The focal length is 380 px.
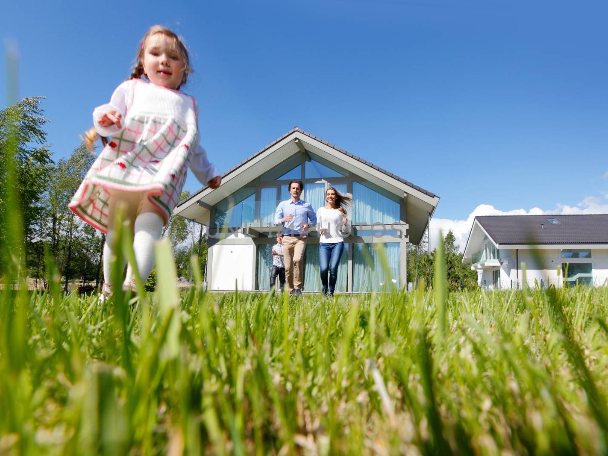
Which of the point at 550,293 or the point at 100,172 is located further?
the point at 100,172

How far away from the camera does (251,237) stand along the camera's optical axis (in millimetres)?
14447

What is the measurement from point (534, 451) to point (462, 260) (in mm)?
41815

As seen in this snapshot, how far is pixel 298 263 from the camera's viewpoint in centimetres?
668

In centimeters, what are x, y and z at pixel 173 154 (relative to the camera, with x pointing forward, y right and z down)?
(211, -72, -40)

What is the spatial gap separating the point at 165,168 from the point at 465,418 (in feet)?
6.31

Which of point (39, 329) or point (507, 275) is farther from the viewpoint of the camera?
point (507, 275)

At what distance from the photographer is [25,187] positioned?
18.7 metres

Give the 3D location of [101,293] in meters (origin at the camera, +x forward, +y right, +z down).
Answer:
(1.77, -0.94, 0.30)

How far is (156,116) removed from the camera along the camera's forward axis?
87.7 inches

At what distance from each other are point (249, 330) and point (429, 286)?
1.73m

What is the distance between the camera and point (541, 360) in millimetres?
753

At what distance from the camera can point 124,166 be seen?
2.05 metres

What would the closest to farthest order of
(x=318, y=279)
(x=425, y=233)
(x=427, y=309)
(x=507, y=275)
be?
(x=427, y=309), (x=318, y=279), (x=425, y=233), (x=507, y=275)

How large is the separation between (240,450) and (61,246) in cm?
3355

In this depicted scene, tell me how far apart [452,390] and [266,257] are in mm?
13957

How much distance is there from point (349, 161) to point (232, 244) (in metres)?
5.34

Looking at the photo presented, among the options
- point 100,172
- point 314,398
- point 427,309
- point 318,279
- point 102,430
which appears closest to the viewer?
point 102,430

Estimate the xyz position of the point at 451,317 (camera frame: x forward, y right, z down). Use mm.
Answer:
(1332, 512, 310)

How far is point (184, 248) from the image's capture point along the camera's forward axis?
30.8 m

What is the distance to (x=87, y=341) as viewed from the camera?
79 centimetres

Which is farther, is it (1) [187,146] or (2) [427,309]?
(1) [187,146]

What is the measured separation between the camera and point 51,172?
25873 mm
